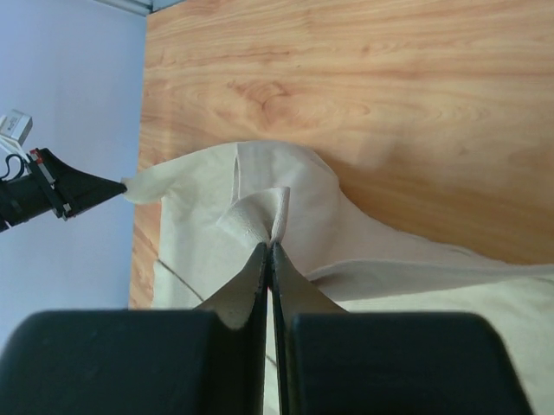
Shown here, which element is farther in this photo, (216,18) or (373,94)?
(216,18)

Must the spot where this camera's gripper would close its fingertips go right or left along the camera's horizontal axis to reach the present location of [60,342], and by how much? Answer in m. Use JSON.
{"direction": "left", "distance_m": 0.020}

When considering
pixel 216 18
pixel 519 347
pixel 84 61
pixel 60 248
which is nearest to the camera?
pixel 519 347

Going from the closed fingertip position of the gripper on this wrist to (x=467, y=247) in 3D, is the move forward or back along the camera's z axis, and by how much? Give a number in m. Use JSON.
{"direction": "forward", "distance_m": 0.082}

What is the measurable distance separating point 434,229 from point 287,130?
0.19m

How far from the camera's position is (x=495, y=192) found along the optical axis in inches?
8.56

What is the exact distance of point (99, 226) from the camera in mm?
770

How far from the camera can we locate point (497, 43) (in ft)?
0.70

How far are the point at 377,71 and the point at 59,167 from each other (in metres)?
0.44

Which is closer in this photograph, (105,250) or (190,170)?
(190,170)

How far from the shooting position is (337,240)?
0.26 m

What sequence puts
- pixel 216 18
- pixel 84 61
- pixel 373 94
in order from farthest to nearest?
pixel 84 61 > pixel 216 18 > pixel 373 94

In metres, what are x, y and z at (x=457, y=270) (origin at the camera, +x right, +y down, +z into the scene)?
(0.120, 0.042, 0.216)

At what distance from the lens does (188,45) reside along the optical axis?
0.54m

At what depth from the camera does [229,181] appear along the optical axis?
0.46 metres

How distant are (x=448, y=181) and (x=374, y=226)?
6.6 centimetres

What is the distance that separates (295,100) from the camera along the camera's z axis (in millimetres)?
356

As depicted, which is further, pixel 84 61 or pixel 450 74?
pixel 84 61

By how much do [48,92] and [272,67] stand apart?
0.51m

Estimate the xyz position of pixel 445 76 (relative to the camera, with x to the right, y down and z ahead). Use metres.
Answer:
(0.124, -0.093, 0.239)

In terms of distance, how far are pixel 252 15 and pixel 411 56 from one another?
23.3 cm

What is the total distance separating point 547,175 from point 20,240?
0.84m

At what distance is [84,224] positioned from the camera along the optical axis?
74.9cm

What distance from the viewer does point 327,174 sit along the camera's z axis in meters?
0.30

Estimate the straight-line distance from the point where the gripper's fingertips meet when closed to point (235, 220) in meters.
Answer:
0.03

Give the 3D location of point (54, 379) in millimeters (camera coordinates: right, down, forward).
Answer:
(-20, 16, 30)

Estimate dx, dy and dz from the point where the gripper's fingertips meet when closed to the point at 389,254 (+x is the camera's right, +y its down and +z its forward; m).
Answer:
(0.088, 0.016, 0.103)
